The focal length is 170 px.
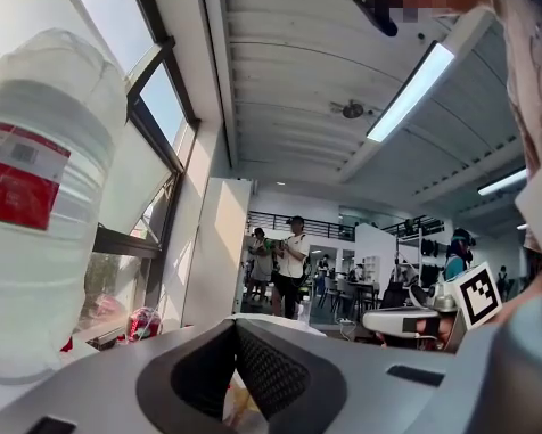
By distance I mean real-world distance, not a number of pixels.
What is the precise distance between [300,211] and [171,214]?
11.169 feet

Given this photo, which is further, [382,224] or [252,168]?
[382,224]

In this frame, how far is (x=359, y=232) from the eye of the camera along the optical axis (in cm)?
454.1

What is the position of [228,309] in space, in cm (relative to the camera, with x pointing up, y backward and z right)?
(-73.3, -121.2, -31.8)

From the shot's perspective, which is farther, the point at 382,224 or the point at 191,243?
the point at 382,224

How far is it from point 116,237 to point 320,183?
272.3 centimetres

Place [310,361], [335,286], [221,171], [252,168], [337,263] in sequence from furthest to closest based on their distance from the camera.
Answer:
[337,263] > [335,286] > [252,168] > [221,171] > [310,361]

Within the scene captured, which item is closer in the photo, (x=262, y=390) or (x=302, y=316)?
(x=262, y=390)

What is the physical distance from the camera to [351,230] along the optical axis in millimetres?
4532

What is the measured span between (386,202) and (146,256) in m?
3.639

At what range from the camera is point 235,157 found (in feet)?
7.905

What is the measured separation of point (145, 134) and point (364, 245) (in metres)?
5.040

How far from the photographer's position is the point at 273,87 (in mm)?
1535

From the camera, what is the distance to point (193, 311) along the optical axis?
1.167 meters

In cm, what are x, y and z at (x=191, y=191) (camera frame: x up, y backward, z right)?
(23.5, -140.6, -68.3)

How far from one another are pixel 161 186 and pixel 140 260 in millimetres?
668

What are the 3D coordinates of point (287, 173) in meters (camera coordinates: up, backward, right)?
(0.678, -2.743, 0.267)

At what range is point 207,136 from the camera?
5.198 feet

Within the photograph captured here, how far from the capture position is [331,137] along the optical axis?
2108 mm

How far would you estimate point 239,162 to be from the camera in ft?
8.824

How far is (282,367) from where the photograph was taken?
56mm

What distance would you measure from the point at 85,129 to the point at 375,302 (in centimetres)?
408.3

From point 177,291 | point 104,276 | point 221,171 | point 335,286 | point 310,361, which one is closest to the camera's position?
point 310,361
